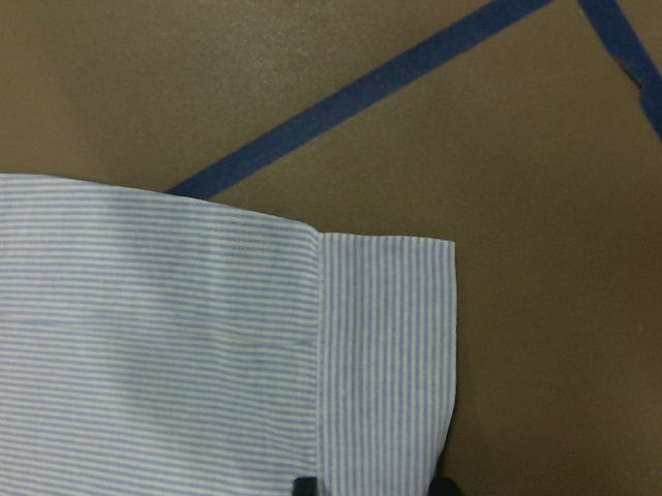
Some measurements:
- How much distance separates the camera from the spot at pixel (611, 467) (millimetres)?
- Approximately 150 millimetres
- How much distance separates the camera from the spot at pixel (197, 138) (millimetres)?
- Approximately 171 millimetres
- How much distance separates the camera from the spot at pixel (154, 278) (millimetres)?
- Approximately 168 millimetres
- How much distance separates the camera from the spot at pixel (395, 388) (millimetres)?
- Approximately 155 millimetres
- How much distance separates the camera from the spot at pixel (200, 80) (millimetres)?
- Approximately 172 millimetres
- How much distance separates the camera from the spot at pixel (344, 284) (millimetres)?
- Approximately 157 millimetres
